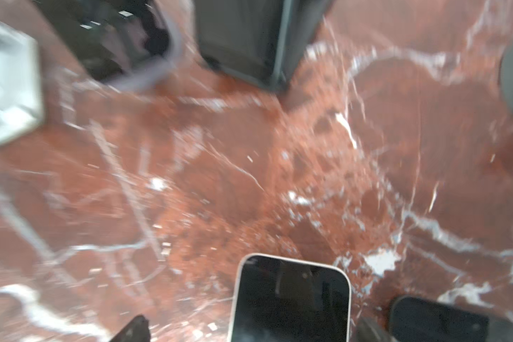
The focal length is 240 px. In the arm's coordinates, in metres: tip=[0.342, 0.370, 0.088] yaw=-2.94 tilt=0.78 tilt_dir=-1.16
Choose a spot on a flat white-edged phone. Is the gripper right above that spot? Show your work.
Flat white-edged phone: at (285, 337)
Spot straight below the gripper: (266, 304)
Offset right in the image: about 0.011 m
Offset up in the image: about -0.017 m
Image right, in the arm's axes = (cos(yaw), sin(yaw)) = (cos(-2.94), sin(-2.94)) = (-0.980, -0.200)
Image up, in the arm's axes = (-sin(yaw), cos(yaw)) = (0.200, -0.980)
Move = offset right * image right + offset up * image up = 0.011 * (-0.980, -0.200) + (-0.017) * (0.200, -0.980) = (-0.014, 0.014) m
Target = tip + move = (0.342, 0.370) + (-0.014, 0.014) = (0.328, 0.384) m
Length of the move = sqrt((-0.014)^2 + 0.014^2) = 0.01980 m
Lined up (within 0.02 m)? 0.01980 < 0.02, so yes
